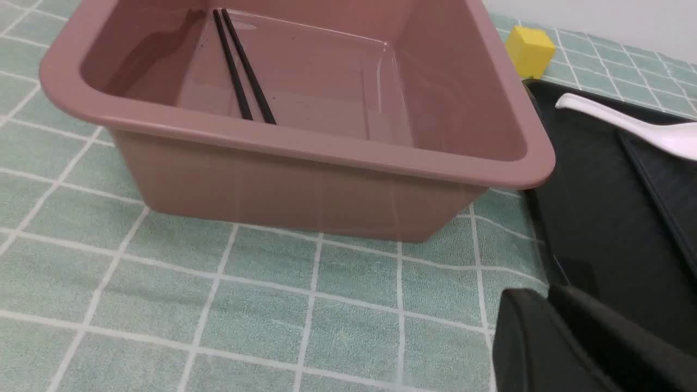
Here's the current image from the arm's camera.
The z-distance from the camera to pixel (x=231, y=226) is 10 inches.
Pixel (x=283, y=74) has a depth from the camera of 15 inches.
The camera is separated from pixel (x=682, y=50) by 24 inches.
